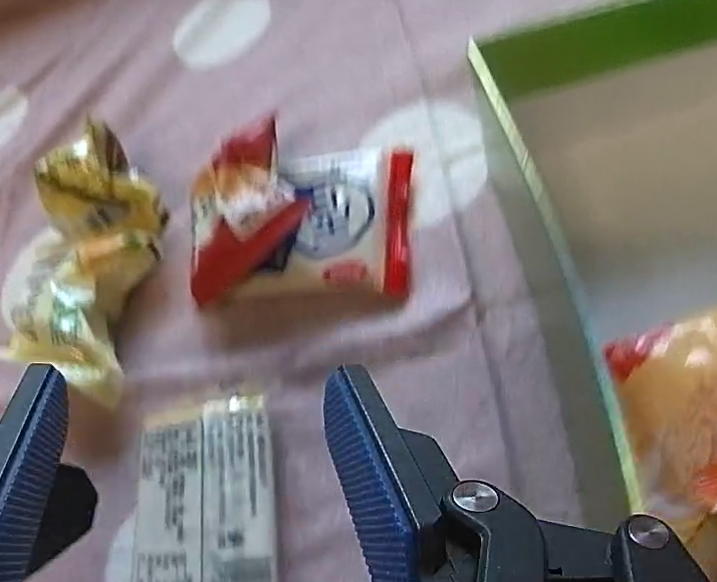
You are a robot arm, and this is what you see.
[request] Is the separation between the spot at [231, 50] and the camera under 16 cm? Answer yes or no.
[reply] No
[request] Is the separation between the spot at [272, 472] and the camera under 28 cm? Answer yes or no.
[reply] Yes
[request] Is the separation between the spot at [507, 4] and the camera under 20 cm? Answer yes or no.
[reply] No
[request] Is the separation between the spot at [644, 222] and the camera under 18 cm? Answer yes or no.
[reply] No
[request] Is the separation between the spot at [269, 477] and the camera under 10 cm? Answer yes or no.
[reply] No
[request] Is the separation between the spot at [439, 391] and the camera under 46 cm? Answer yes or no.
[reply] Yes
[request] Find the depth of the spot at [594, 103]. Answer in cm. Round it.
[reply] Looks like 24 cm.
